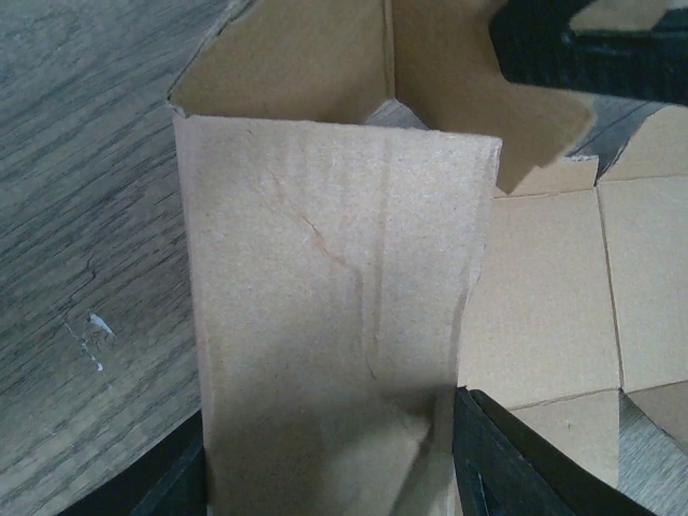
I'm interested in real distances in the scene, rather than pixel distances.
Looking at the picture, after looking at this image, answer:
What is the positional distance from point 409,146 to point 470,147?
0.012 metres

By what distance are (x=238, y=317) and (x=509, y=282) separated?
0.156 m

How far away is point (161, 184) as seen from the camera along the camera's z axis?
180 millimetres

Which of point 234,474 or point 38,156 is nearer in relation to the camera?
point 234,474

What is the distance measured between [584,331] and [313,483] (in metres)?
0.175

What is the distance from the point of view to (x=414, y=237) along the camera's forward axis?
0.081m

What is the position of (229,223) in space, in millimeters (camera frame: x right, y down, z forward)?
(-21, -7, 73)

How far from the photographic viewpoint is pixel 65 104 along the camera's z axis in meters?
0.175

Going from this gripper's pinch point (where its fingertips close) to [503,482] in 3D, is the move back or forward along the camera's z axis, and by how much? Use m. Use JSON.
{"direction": "back", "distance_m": 0.029}

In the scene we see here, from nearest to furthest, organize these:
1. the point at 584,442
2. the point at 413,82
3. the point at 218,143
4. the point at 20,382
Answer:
the point at 218,143 → the point at 413,82 → the point at 20,382 → the point at 584,442

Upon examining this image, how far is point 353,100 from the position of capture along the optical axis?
0.119m

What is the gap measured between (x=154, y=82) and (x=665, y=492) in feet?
1.029

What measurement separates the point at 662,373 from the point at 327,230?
0.222 metres

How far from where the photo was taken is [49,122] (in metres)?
0.174

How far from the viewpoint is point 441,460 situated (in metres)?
0.087

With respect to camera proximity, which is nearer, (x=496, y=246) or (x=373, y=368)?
(x=373, y=368)

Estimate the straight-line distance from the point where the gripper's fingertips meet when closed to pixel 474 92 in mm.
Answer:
84

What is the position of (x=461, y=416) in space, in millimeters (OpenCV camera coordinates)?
(23, 32, 86)

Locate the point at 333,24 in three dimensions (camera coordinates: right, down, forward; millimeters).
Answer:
(-3, -51, 90)

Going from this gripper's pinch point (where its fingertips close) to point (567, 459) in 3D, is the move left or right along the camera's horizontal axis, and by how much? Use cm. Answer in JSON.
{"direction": "right", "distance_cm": 3.1}

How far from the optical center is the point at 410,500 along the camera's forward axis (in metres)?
0.085

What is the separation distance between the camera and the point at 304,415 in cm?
7.8

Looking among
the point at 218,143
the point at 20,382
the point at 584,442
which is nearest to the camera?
the point at 218,143

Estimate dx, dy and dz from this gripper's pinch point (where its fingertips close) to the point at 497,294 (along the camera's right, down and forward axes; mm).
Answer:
(69, -20, 102)

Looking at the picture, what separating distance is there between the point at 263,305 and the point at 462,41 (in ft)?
0.242

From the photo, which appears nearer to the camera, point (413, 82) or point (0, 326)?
point (413, 82)

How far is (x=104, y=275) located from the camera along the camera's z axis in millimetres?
174
